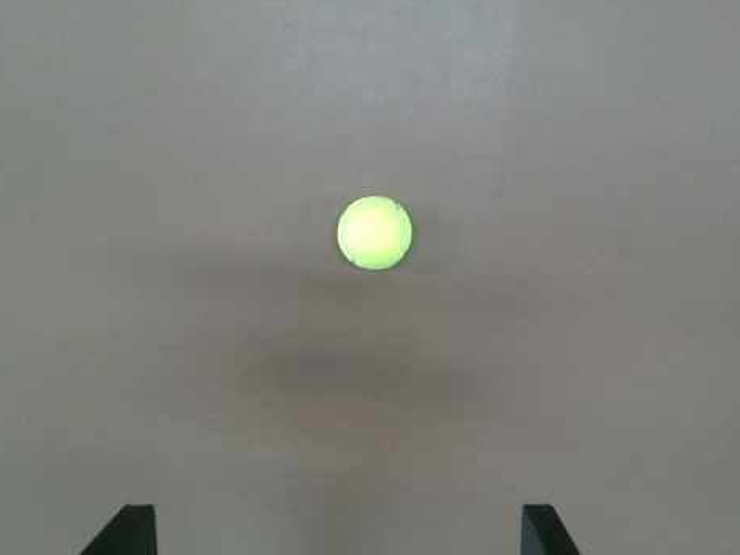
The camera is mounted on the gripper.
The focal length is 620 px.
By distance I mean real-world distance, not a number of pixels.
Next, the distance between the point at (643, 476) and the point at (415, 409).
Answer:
24.3 centimeters
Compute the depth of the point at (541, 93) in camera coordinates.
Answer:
53.5 centimeters
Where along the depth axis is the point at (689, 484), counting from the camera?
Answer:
61.7 centimeters
